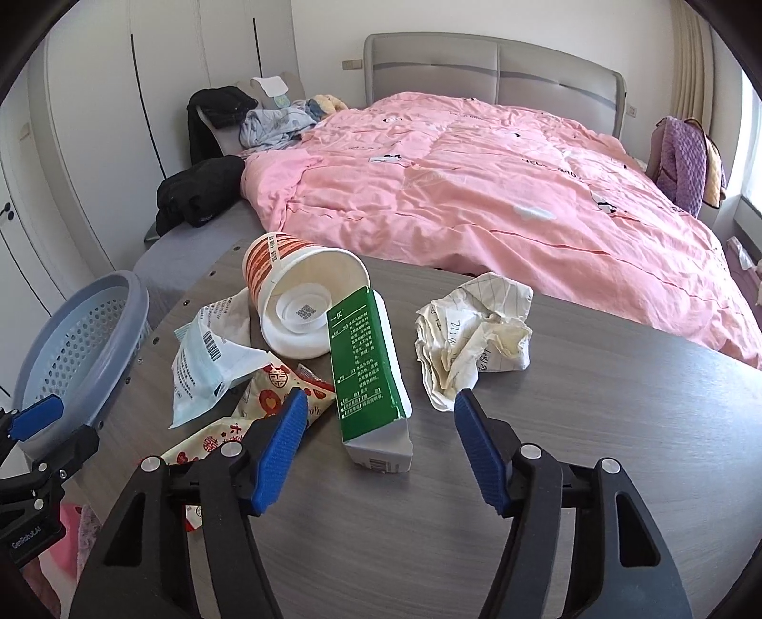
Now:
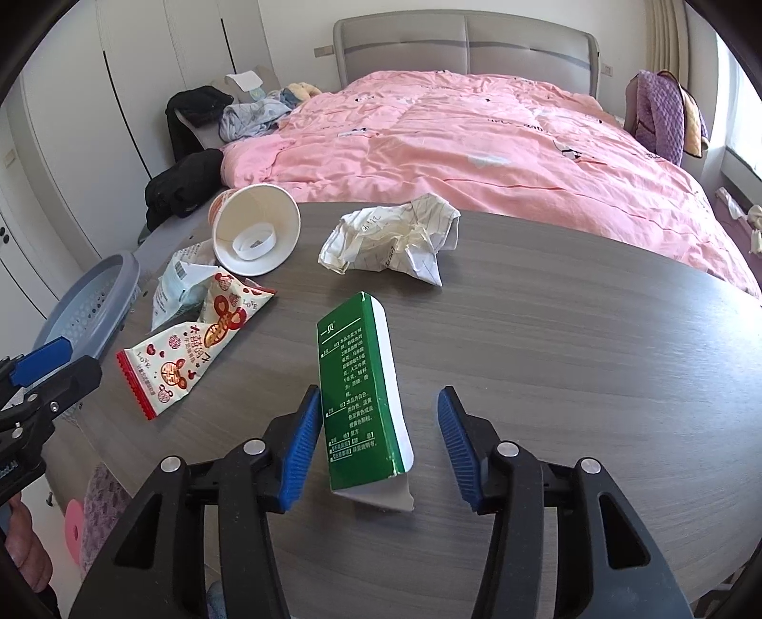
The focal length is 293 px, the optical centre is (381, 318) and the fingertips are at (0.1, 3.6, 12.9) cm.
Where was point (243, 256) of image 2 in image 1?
[291, 327]
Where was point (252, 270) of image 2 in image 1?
[304, 349]
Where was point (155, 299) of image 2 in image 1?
[176, 373]
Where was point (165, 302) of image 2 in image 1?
[193, 386]
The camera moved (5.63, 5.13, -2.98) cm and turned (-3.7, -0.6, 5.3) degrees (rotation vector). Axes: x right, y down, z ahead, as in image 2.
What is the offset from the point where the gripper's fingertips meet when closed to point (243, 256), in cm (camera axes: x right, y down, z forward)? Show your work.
Match in image 1: (291, 327)
Lens distortion: too large to triangulate
Depth ≈ 21.1 cm
Right of the camera ≈ -11.0 cm
Down from the camera ≈ -5.0 cm
From the fingertips = (right, down, depth) - fingertips = (-11.0, -5.0, 21.1) - (0.1, 3.6, 12.9) = (-11.1, -8.6, 8.2) cm
Between the fingers? no
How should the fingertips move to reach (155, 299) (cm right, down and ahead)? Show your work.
Match in image 1: (176, 373)
Lens distortion: too large to triangulate
Depth ≈ 17.7 cm
Right of the camera ≈ -17.6 cm
Down from the camera ≈ -1.5 cm
From the fingertips = (right, down, depth) - fingertips = (-17.6, -1.5, 17.7) - (0.1, 3.6, 12.9) = (-17.7, -5.1, 4.8) cm
Between the fingers? no
